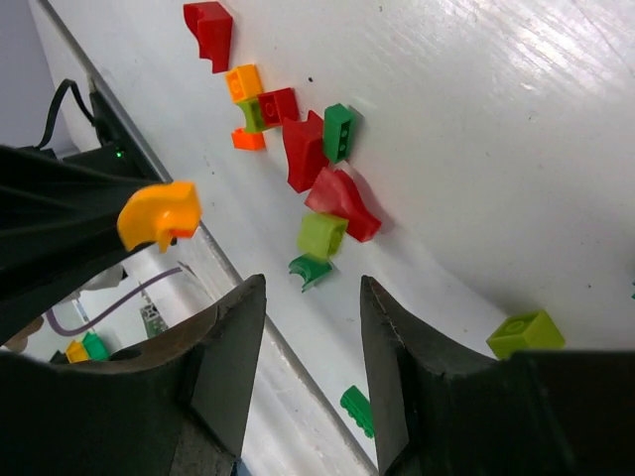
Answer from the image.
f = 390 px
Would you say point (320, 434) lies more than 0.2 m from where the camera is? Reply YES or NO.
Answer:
YES
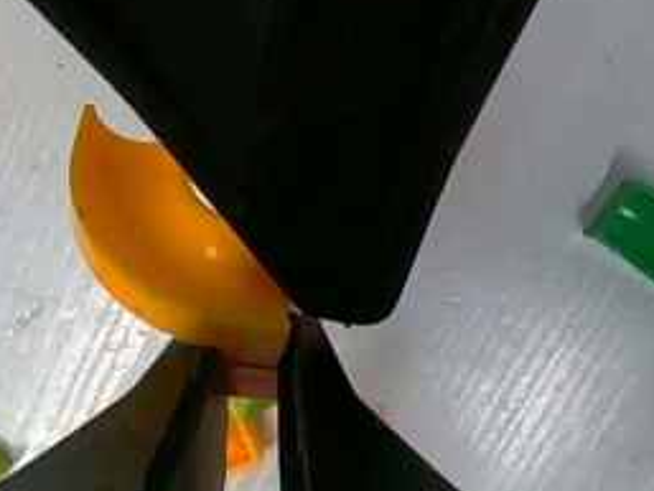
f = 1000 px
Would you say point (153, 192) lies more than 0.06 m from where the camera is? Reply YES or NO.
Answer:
YES
